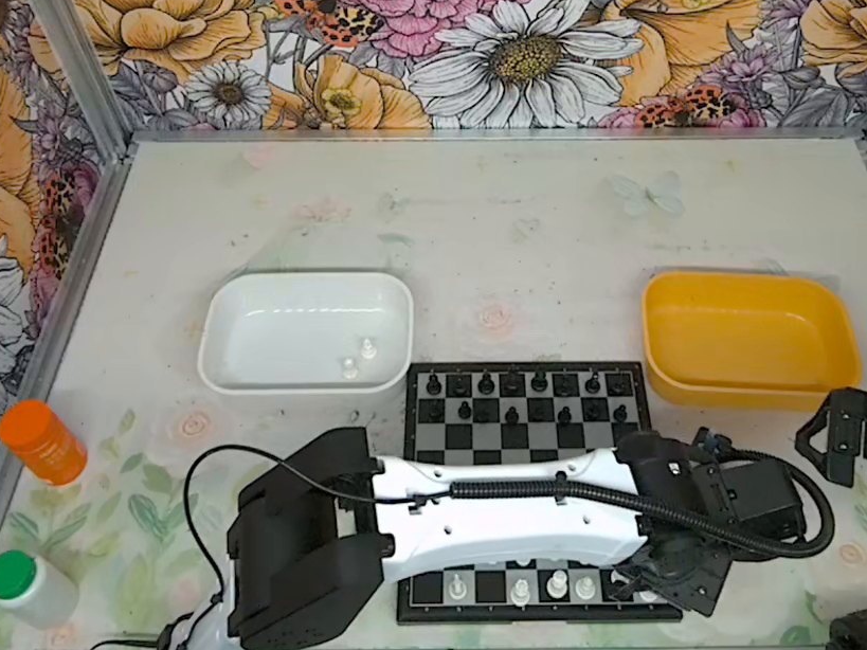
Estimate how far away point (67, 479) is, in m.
0.89
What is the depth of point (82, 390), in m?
0.97
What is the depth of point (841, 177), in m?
1.22
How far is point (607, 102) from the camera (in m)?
1.26
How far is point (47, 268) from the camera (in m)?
1.09
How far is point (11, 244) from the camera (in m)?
1.00
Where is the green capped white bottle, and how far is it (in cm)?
(31, 589), 73.8 cm
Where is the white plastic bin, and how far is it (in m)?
(265, 331), 1.021 m
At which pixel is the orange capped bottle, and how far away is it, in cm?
(32, 431), 81.8 cm
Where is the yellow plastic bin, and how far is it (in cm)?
(783, 341), 99.6 cm
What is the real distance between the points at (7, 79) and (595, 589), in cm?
90.8
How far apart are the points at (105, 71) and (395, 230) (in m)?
0.50
